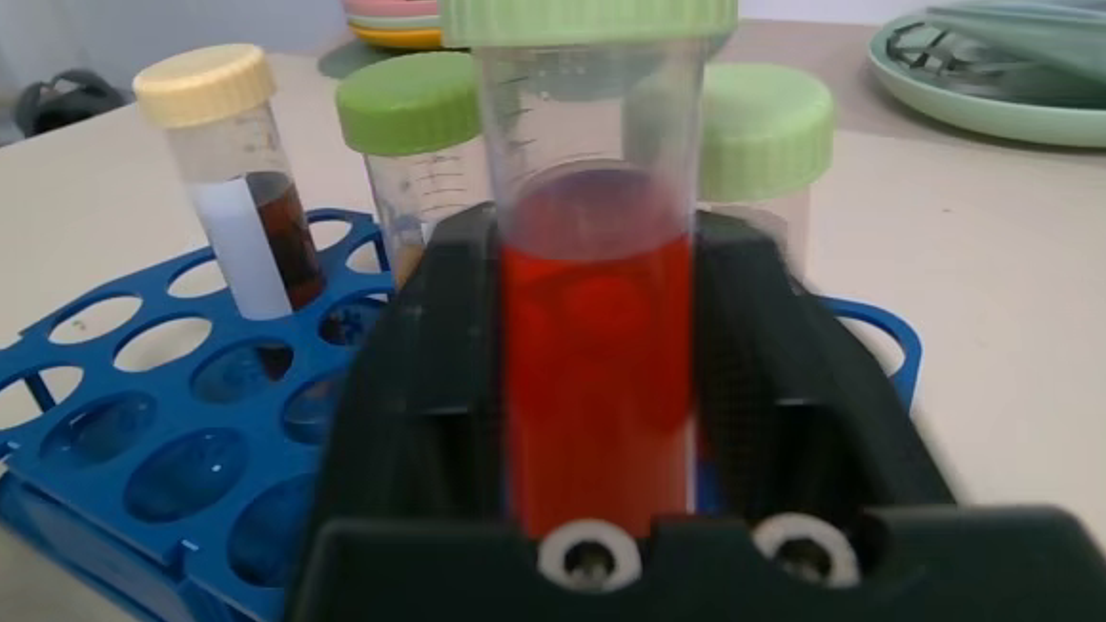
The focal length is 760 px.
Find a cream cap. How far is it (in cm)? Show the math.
Location: (208, 84)
Edge pixels: (137, 102), (270, 69)
Size in pixels = sqrt((270 - 137)^2 + (102 - 69)^2) = 137 px
Actual size: about 3.4 cm
Distance = focal length * actual size / size in pixels = 760 * 3.4 / 137 = 18.9 cm
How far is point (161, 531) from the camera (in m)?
0.153
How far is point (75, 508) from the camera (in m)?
0.164
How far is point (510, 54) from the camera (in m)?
0.073
